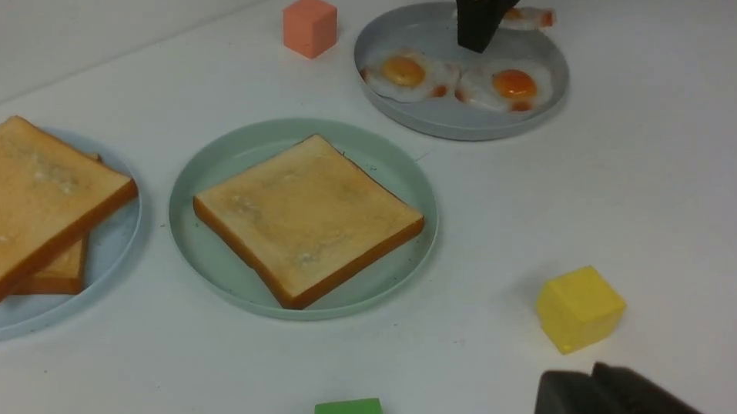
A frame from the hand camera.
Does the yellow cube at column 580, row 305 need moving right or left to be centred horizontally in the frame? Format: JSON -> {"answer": "left"}
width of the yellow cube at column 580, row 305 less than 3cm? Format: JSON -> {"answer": false}
